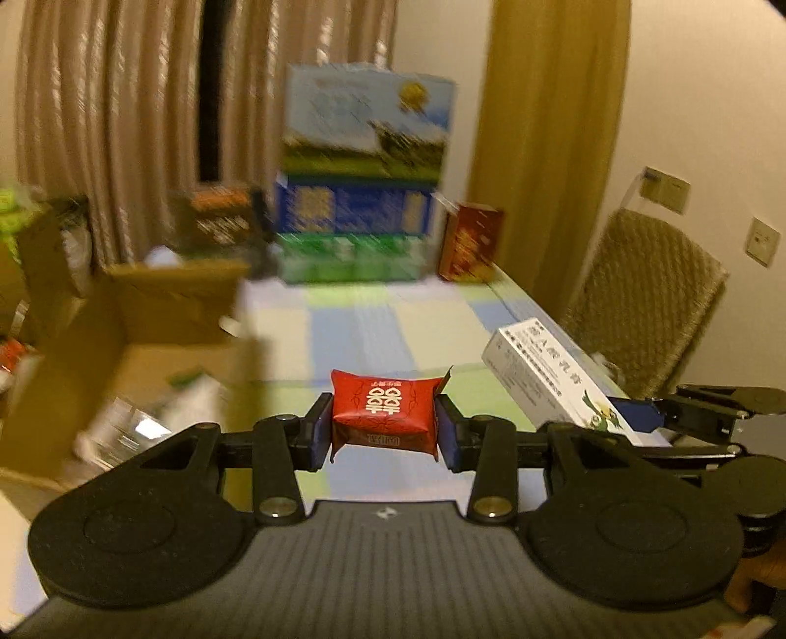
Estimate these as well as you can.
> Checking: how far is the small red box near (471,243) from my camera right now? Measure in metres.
0.672 metres
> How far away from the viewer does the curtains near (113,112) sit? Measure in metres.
1.045 metres
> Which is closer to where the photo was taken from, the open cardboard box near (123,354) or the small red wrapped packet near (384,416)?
the small red wrapped packet
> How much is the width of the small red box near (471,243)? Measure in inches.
4.2 inches
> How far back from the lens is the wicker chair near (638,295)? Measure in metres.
0.821 metres
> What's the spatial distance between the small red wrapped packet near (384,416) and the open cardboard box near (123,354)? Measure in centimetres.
48.0 centimetres
